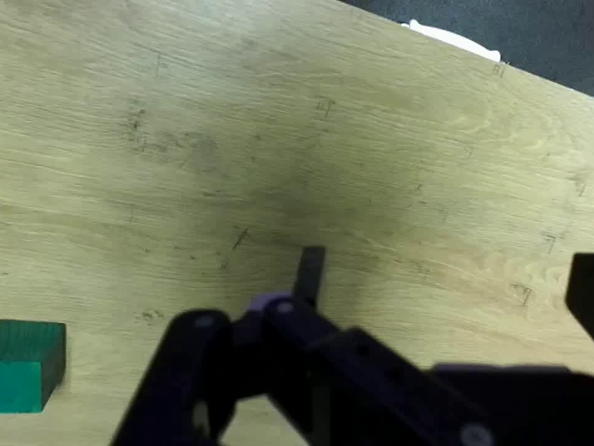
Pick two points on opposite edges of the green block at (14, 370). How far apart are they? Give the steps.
Physical size: about 7.2 cm
Edge pixels: (14, 319), (14, 413)
Apparent size = 413 - 319 = 94 px
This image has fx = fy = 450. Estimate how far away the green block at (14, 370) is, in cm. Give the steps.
Depth = focal length * physical size / apparent size = 450 * 7.2 / 94 = 34.5 cm
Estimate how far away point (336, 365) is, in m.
0.088
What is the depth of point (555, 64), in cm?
119.3
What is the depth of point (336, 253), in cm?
39.6
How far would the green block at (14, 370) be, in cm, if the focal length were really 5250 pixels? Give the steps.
Depth = focal length * physical size / apparent size = 5250 * 7.2 / 94 = 402.1 cm
